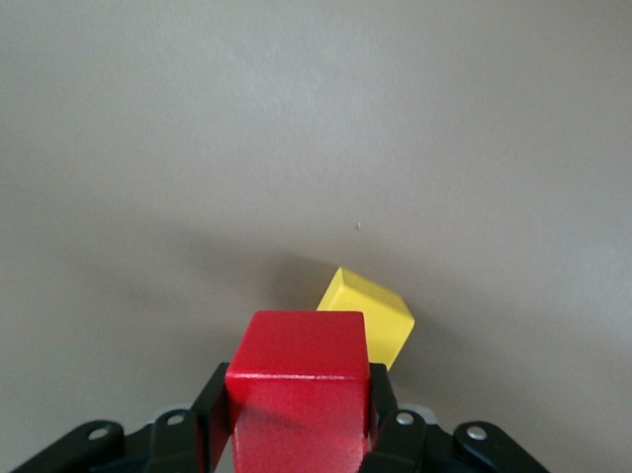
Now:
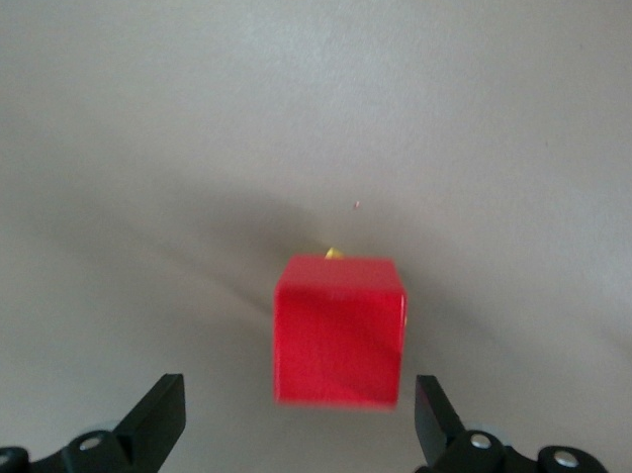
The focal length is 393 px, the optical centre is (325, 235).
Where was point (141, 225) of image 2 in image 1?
[167, 264]
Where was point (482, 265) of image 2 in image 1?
[476, 268]
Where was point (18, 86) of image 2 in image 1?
[53, 152]
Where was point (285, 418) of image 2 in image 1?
hidden
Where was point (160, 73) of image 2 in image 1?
[176, 129]
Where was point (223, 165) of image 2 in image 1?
[238, 202]
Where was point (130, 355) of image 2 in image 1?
[164, 385]
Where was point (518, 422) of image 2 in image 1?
[528, 411]
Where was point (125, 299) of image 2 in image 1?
[157, 333]
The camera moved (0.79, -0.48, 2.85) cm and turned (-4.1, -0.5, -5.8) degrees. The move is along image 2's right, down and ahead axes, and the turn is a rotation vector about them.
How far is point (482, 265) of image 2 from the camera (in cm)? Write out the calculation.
Same point in image 1: (476, 268)
Lens distortion: small
With the camera's turn undone = (476, 268) rotated by (4.1, 0.5, 5.8) degrees = (477, 255)
Disparity in y = 255 - 265 = -10 px
Pixels from centre = 255 - 235 = 20 px
Depth = (focal length · move down - pixels from centre · move ahead) / disparity = (393 · (-0.48) - 20 · 2.85) / (-10) = (-188.64 - 57) / (-10) = -245.64 / (-10) = 24.6 cm
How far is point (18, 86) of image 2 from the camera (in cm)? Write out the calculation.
Same point in image 1: (53, 152)
Lens distortion: small
With the camera's turn undone = (53, 152) rotated by (4.1, 0.5, 5.8) degrees = (64, 95)
Disparity in x = 64 - 18 = 46 px
Pixels from centre = 64 - 325 = -261 px
Depth = (focal length · move right - pixels from centre · move ahead) / disparity = (393 · 0.79 - (-261) · 2.85) / 46 = (310.47 - (-743.85)) / 46 = 1054.32 / 46 = 22.9 cm
